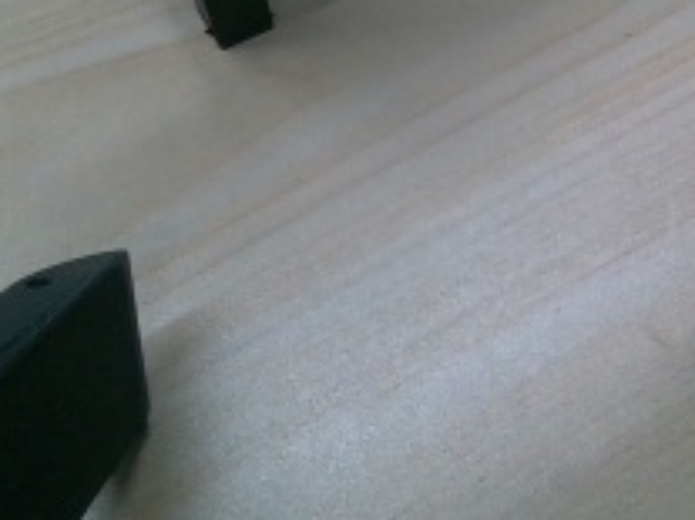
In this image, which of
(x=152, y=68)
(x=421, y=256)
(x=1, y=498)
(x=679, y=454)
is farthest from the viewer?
(x=152, y=68)

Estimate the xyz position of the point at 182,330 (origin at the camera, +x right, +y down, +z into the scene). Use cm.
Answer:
(-3.0, 1.3, 14.0)

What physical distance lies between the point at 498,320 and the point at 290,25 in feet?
0.282

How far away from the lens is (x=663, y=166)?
0.146m

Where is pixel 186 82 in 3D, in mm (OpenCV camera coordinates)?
(-36, -40, 166)

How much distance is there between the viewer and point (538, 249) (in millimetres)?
140

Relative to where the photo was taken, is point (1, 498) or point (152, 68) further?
point (152, 68)

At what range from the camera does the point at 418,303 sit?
13.8 centimetres

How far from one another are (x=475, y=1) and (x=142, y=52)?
3.09 inches

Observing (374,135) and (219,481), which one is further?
(374,135)

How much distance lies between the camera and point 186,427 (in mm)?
132

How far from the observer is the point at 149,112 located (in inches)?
6.41

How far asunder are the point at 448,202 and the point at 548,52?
4.7 cm

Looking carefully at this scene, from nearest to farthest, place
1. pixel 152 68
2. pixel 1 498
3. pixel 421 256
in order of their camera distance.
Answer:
pixel 1 498 → pixel 421 256 → pixel 152 68

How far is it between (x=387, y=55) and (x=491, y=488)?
3.78 inches

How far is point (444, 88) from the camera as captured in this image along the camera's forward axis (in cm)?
15.9

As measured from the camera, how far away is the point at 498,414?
12.8 centimetres

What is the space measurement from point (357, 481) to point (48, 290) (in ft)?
0.206

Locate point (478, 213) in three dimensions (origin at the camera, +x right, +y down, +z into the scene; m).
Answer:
(0.027, -0.010, 0.145)

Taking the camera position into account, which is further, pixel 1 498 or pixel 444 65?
pixel 444 65

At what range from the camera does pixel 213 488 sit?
0.417ft

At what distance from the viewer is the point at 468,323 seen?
0.135 m

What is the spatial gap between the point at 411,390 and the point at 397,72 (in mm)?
73
